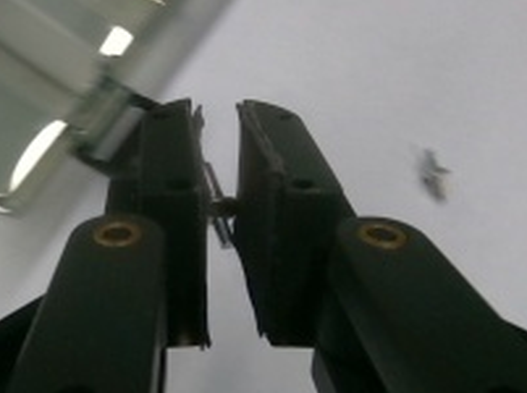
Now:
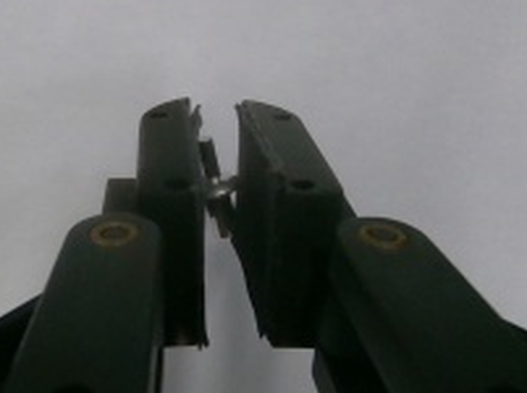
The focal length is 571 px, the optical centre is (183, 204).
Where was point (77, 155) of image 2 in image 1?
[342, 142]
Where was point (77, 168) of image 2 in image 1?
[341, 149]
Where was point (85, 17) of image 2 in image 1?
[355, 63]
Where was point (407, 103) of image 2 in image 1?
out of view
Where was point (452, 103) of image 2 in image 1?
out of view
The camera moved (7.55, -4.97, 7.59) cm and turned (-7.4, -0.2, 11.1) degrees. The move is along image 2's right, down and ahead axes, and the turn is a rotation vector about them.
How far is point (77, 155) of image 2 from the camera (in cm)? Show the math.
In image 1: (342, 142)
Lens distortion: small
With the camera's turn undone = (342, 142) rotated by (7.4, 0.2, -11.1) degrees = (326, 35)
Disparity in x = 326 - 77 = 249 px
Pixels from centre = 326 - 183 = 143 px
Depth = (focal length * move right - pixels from centre * move ahead) / disparity = (571 * 7.55 - 143 * 7.59) / 249 = (4311.05 - 1085.37) / 249 = 3225.68 / 249 = 13.0 cm
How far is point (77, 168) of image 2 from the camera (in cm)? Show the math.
In image 1: (341, 149)
Lens distortion: small
With the camera's turn undone = (341, 149) rotated by (7.4, 0.2, -11.1) degrees = (326, 43)
Disparity in x = 326 - 77 = 249 px
Pixels from centre = 326 - 183 = 143 px
Depth = (focal length * move right - pixels from centre * move ahead) / disparity = (571 * 7.55 - 143 * 7.59) / 249 = (4311.05 - 1085.37) / 249 = 3225.68 / 249 = 13.0 cm
